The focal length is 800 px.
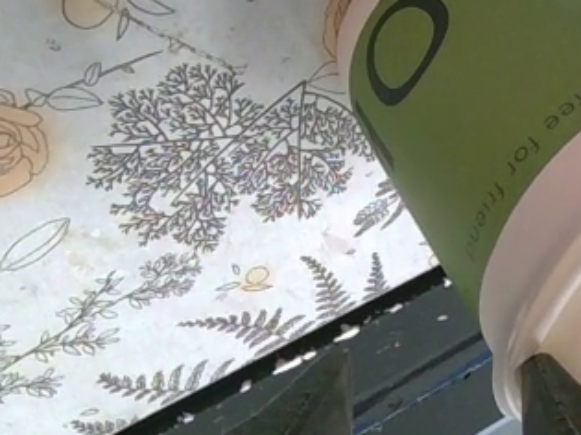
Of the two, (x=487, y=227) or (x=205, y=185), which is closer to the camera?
(x=487, y=227)

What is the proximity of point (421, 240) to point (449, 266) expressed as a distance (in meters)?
0.12

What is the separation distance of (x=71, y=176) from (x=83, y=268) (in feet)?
0.10

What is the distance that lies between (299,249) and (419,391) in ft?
0.38

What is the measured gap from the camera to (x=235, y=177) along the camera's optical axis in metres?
0.23

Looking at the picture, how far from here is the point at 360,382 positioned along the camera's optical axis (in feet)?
1.04

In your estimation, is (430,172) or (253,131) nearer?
(430,172)

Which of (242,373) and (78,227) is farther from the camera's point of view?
(242,373)

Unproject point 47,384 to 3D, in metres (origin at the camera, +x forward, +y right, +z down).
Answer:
(0.250, -0.070, 0.050)

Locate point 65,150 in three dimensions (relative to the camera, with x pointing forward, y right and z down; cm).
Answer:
(20.8, -5.3, -1.6)

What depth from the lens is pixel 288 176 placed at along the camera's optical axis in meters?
0.24

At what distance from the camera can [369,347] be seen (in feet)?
1.01

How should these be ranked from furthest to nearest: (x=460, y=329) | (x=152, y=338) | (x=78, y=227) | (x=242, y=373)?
(x=460, y=329) → (x=242, y=373) → (x=152, y=338) → (x=78, y=227)

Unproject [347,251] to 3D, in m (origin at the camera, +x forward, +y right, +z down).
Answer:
(0.270, 0.020, 0.012)

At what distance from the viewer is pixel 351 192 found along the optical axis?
255mm

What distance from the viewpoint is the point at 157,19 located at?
0.20 meters

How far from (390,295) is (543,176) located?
16.5 centimetres

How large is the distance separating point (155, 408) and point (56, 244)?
0.08 m

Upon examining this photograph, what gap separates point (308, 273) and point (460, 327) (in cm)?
8.8

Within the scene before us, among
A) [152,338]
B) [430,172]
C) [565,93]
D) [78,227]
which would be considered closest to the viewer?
[565,93]

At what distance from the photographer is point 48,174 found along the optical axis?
0.21 metres

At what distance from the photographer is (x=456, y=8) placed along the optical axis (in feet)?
0.57

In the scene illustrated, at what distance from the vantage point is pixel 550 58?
5.86 inches
